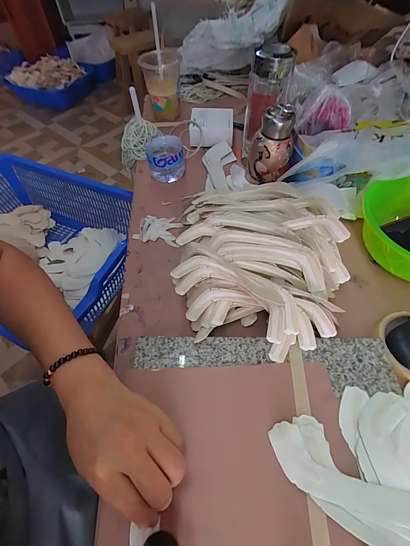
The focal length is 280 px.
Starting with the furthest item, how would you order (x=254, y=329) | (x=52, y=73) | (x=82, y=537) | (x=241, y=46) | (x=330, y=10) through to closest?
(x=52, y=73) → (x=241, y=46) → (x=330, y=10) → (x=254, y=329) → (x=82, y=537)

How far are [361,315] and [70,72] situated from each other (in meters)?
2.681

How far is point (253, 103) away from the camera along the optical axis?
50.7 cm

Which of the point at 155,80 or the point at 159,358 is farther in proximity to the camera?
the point at 155,80

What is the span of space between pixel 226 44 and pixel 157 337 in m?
0.704

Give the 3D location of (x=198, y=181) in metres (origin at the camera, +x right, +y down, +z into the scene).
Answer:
(-0.013, -0.184, 0.562)

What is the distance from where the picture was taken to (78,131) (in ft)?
6.633

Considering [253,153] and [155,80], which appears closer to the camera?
[253,153]

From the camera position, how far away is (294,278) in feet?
1.134

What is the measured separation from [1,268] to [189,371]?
239mm

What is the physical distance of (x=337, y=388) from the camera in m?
0.306

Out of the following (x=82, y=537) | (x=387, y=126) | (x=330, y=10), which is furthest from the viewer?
(x=330, y=10)

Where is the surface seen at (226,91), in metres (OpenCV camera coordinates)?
(0.059, -0.494, 0.759)

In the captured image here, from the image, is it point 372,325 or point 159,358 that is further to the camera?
point 372,325

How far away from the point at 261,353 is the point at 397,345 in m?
0.170

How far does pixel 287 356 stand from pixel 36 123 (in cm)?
258.2

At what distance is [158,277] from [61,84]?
247.6 cm

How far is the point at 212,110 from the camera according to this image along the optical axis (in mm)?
624

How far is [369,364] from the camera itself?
12.60 inches

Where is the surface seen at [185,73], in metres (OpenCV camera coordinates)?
(-0.057, -0.588, 0.823)

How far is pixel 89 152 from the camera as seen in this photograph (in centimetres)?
182.5

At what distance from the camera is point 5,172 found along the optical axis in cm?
78.9

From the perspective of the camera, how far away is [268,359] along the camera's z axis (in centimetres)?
32.4
